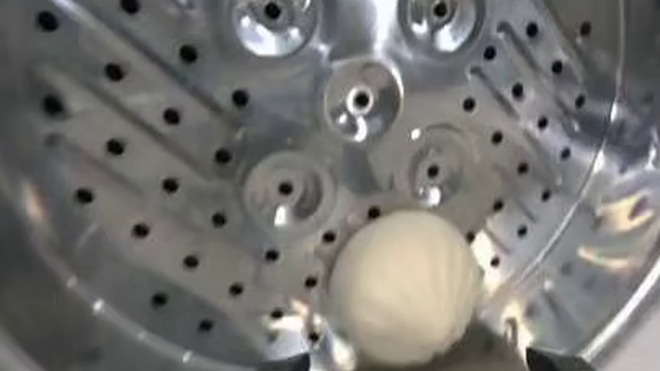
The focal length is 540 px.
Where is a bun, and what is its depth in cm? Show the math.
Location: (404, 286)
Opposite edges: (353, 237), (457, 341)
Size in pixels = √((457 − 353)² + (341 − 237)²) = 147 px
Physical size ≈ 6.5 cm
Depth = focal length × physical size / size in pixels = 540 × 6.5 / 147 = 23.9 cm
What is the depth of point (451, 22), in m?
0.234
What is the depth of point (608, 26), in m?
0.269
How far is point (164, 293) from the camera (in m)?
0.229
